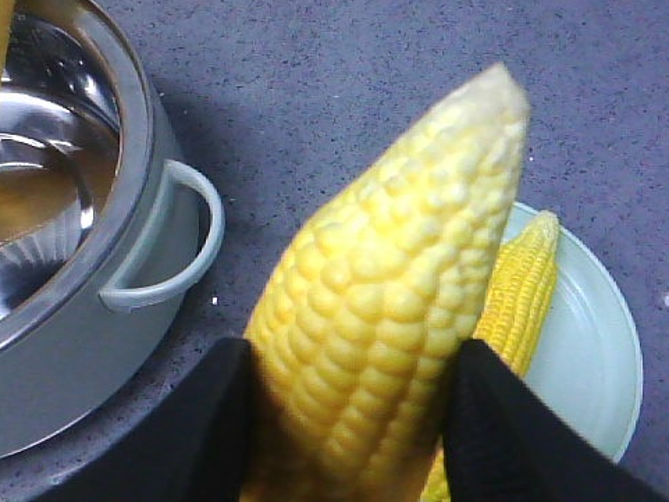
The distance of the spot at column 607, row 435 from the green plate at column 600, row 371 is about 3.6 cm.
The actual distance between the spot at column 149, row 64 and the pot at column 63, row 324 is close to 25.9 cm.
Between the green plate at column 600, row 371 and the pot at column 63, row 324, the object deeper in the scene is the green plate.
